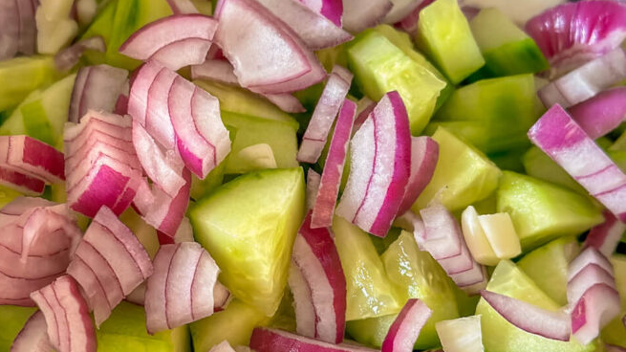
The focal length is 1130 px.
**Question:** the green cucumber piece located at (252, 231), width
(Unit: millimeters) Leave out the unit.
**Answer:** 19

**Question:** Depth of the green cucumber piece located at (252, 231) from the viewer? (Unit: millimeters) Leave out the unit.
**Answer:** 204

